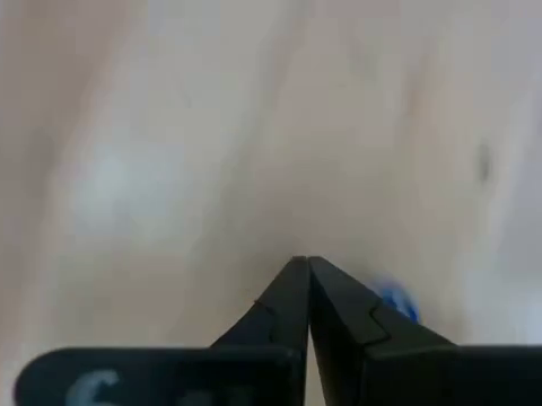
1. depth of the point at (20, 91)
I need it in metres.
roughly 0.105 metres
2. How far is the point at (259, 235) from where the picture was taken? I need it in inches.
roughly 4.4 inches
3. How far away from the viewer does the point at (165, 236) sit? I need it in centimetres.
roughly 10.9 centimetres
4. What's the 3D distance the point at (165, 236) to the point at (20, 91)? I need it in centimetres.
roughly 5.8 centimetres
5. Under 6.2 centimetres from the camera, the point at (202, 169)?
no
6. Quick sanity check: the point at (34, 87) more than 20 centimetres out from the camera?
no
